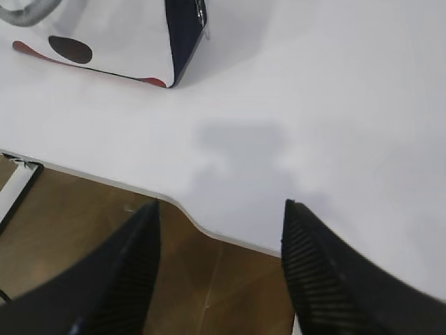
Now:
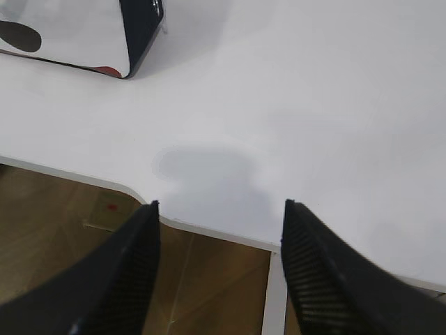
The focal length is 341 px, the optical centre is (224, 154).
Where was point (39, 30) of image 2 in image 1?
[90, 45]
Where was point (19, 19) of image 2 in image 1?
[72, 35]
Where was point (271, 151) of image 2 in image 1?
[311, 164]
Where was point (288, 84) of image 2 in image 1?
[331, 92]
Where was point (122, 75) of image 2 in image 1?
[167, 85]
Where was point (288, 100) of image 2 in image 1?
[331, 110]
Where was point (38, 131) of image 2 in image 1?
[90, 141]
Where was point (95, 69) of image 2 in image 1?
[142, 79]
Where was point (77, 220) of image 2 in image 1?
[120, 205]
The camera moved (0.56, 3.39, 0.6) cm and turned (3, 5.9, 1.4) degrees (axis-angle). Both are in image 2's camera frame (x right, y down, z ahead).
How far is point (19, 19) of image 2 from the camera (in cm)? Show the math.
Match in image 1: (72, 35)
Lens distortion: small
Corrected for the turn = (72, 35) rotated by (-3, -5.9, -1.4) degrees = (28, 53)
Shift in y = 53 - 19 = 34 px
Pixels from centre = 53 - 154 = -101 px
Depth = (focal length * move down - pixels from centre * move ahead) / shift = (341 * 3.39 - (-101) * 0.6) / 34 = (1155.99 - (-60.6)) / 34 = 1216.59 / 34 = 35.8 cm
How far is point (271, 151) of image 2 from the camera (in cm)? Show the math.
Match in image 1: (311, 164)
Lens distortion: small
Corrected for the turn = (311, 164) rotated by (-3, -5.9, -1.4) degrees = (275, 180)
Shift in y = 180 - 151 = 29 px
Pixels from centre = 180 - 154 = 26 px
Depth = (focal length * move down - pixels from centre * move ahead) / shift = (341 * 3.39 - 26 * 0.6) / 29 = (1155.99 - 15.6) / 29 = 1140.39 / 29 = 39.3 cm
